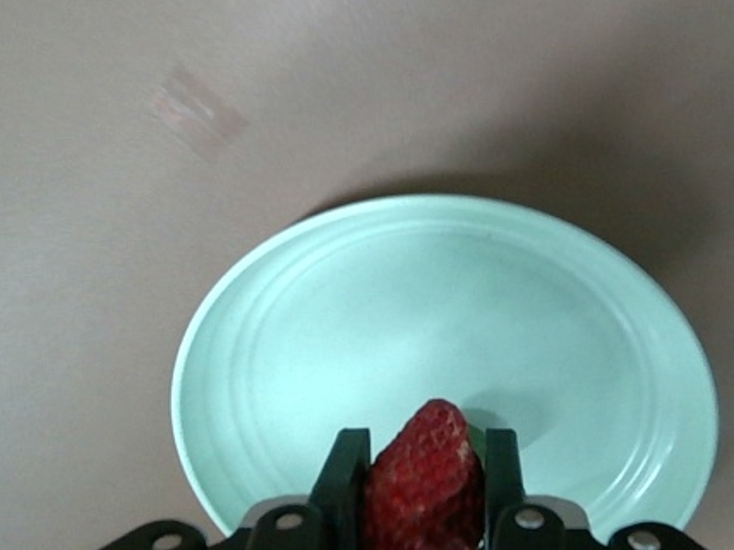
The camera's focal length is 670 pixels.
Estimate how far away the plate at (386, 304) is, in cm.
23.3
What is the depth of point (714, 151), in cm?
22.1
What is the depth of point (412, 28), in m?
0.211
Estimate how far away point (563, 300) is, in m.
0.239
